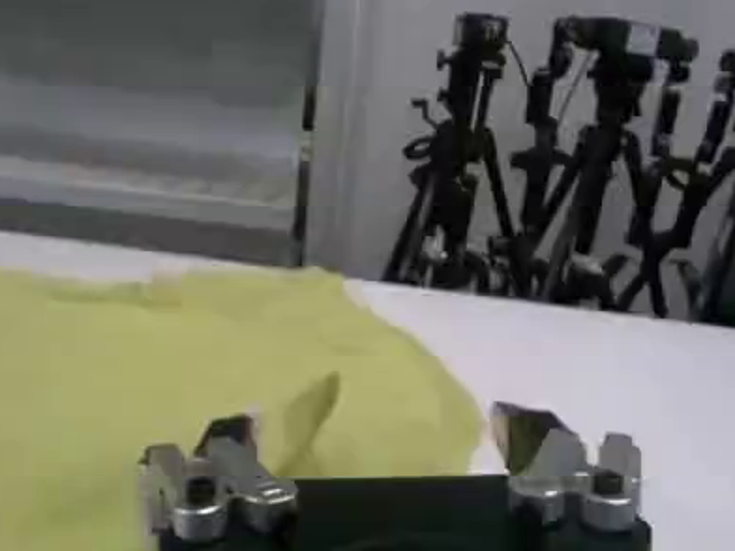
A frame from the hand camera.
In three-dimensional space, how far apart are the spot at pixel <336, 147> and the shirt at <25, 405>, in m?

It comes to 1.16 m.

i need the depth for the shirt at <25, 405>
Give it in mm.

Roughly 316 mm.

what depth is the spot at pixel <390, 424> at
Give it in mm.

342 mm from the camera.

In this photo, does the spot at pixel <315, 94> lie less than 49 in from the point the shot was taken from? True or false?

true

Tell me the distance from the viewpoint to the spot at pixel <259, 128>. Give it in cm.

I'd estimate 133 cm.

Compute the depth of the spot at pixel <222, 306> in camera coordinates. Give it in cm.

Roughly 46 cm from the viewpoint.

